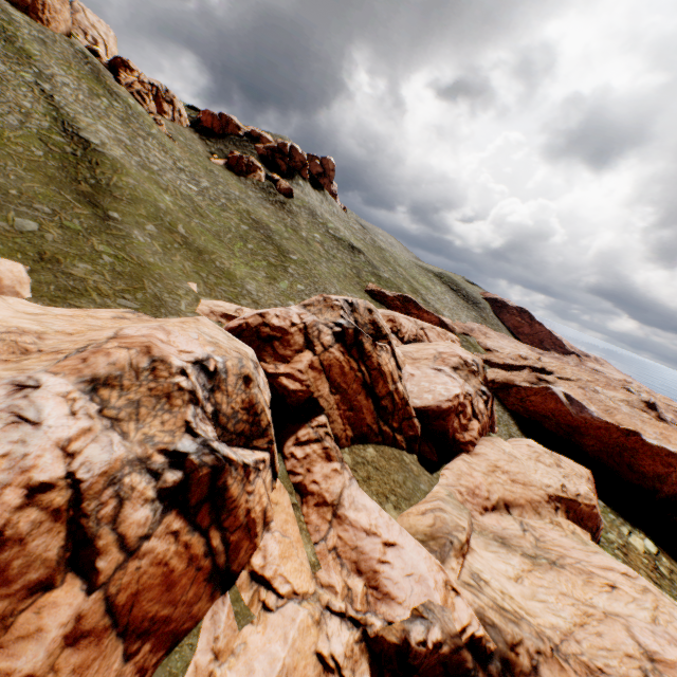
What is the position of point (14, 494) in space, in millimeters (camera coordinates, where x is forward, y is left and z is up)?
(7961, 7625, -3669)

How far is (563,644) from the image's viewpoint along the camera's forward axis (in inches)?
645

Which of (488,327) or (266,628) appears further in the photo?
(488,327)

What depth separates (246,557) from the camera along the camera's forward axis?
14117 millimetres

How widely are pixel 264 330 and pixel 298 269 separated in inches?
850

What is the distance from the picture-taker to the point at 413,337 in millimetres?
42938

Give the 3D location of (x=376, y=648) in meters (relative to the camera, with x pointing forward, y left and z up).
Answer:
(13.80, -1.53, -12.66)

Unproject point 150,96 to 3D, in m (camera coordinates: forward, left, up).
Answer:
(49.16, 27.27, 35.10)

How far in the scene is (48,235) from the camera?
21.8 metres

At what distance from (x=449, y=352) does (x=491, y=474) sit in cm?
1343

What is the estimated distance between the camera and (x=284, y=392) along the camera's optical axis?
21172mm

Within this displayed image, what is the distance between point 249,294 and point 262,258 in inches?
371

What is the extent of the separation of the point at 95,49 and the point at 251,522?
71.0m

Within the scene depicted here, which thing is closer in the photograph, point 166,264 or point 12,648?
point 12,648

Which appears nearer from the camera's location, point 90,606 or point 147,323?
point 90,606

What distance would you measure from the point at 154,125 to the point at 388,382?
4849 centimetres

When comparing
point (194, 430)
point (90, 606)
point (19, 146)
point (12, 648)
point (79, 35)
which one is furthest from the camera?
point (79, 35)

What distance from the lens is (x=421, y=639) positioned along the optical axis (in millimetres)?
13570

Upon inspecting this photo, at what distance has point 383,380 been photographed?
1033 inches

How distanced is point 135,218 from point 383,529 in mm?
30081

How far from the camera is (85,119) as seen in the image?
111 ft

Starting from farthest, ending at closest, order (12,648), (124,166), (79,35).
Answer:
(79,35) > (124,166) > (12,648)

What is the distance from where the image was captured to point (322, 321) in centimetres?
2559
